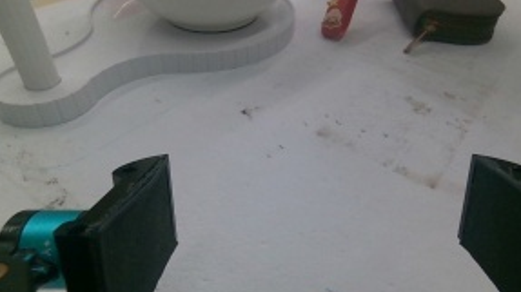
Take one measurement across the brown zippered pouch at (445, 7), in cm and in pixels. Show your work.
Physical size ≈ 9.8 cm
Edges: (392, 0), (500, 15)
Size in the image = √((500 − 392)² + (15 − 0)²) = 109 px
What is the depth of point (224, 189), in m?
0.201
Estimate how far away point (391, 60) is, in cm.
31.6
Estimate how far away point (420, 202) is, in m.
0.202
